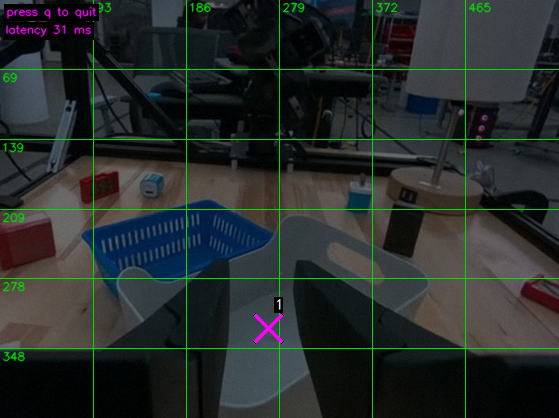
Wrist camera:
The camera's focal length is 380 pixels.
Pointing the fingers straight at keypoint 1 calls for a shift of 25mm to the right and 157mm down.
